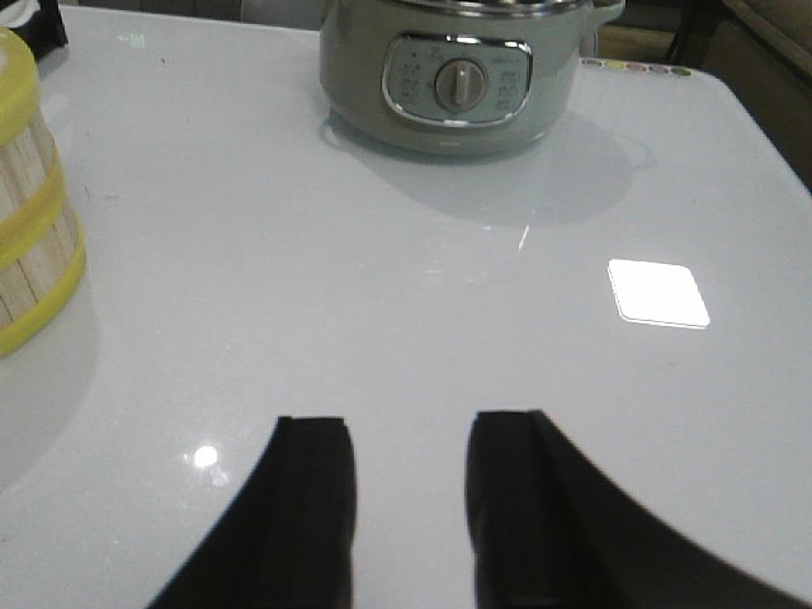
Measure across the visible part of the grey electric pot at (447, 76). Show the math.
True span ≈ 22.6 cm
Opposite edges: (321, 77), (571, 77)
Span in pixels = 571 − 321 = 250 px
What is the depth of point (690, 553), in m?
0.077
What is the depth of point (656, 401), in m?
0.381
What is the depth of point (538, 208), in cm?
53.3
